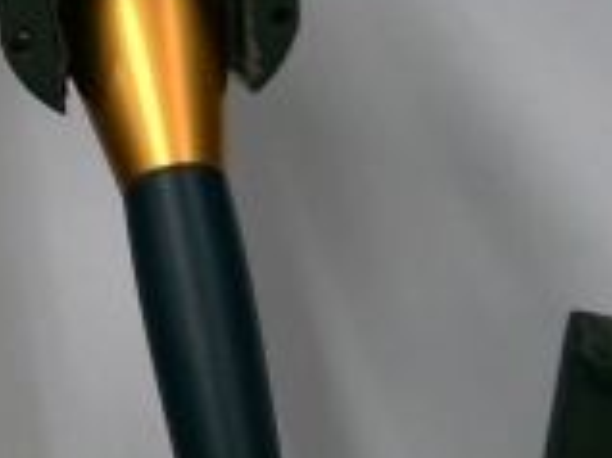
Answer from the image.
Q: Seen from the camera, which is farther off, the dark blue handle at (x=209, y=363) or pixel (x=255, y=63)?
A: pixel (x=255, y=63)
Q: Which of pixel (x=279, y=5) and pixel (x=498, y=413) is at the greater distance from the camera?
A: pixel (x=498, y=413)
Q: Between pixel (x=5, y=32) and pixel (x=598, y=121), what's closest to the camera?
A: pixel (x=5, y=32)
Q: Could you estimate how far pixel (x=275, y=348) is from the camera (centimeters)? Digits only.
A: 22.0
Q: Along the viewing direction, how far away is pixel (x=17, y=44) (centimeters)? Digits only.
A: 12.1
Q: Give the 3D distance separating the dark blue handle at (x=209, y=363) and pixel (x=498, y=413). Use centimeters. Digits only.
A: 12.7
